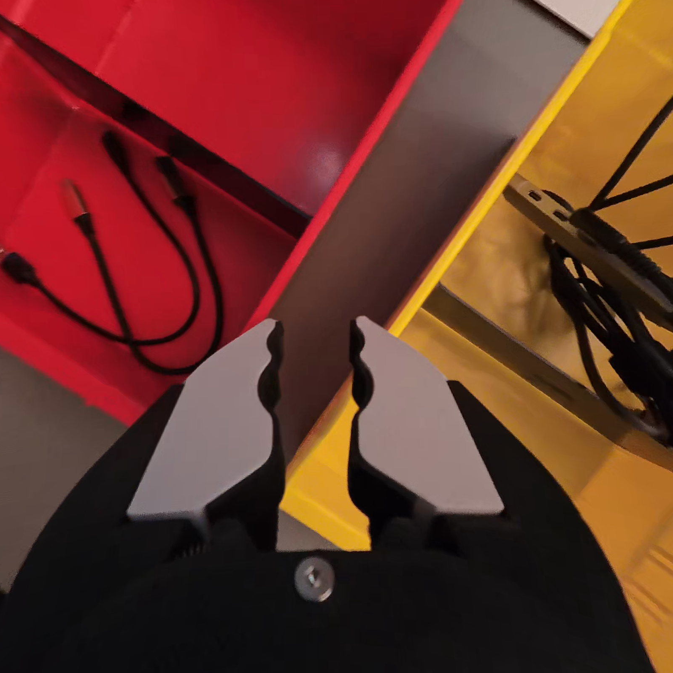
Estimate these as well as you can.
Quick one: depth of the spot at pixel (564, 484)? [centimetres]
It's roughly 25.0 cm from the lens.
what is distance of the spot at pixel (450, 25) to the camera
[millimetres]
Somewhere near 232 mm.
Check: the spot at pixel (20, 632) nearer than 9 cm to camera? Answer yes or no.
Yes
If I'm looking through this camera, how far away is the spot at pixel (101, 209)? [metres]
I'd estimate 0.229 m.
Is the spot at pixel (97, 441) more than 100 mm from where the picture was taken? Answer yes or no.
Yes
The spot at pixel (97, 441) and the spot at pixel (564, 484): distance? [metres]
I get 0.340 m.
